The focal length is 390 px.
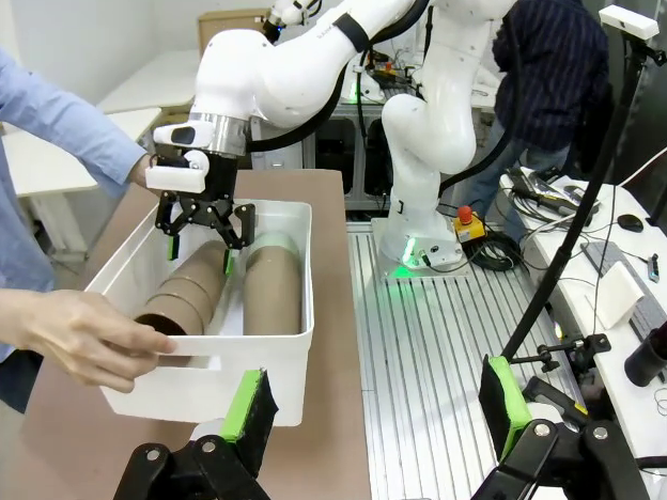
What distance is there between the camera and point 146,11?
2.485 m

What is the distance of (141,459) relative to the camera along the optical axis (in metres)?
0.083

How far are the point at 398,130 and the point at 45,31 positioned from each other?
193.0 cm

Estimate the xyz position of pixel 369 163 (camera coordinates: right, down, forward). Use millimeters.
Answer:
(218, -526, 2327)

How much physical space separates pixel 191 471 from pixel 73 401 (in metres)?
0.624

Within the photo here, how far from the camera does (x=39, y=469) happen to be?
1.355ft

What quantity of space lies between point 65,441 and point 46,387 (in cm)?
12.3

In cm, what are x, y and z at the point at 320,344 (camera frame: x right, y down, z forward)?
(-2.3, 16.0, 64.5)

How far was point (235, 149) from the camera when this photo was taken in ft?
1.591

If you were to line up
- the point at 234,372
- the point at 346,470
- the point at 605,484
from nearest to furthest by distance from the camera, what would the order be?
the point at 605,484 < the point at 234,372 < the point at 346,470

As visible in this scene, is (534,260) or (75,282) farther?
(75,282)

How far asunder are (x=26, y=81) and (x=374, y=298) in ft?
2.865

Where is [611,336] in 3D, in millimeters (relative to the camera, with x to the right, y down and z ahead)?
(618, 188, 691)

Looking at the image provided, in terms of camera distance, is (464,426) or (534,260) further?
(534,260)

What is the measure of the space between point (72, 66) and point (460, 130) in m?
2.157

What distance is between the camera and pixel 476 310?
89.1 cm

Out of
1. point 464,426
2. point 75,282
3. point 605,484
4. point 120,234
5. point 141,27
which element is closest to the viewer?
point 605,484

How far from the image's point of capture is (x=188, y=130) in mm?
444

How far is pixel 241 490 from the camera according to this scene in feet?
0.249

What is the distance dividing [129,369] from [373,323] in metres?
0.638

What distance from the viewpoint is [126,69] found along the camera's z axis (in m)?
2.355

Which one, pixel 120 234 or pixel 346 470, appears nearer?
pixel 346 470

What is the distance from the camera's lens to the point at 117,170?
551mm
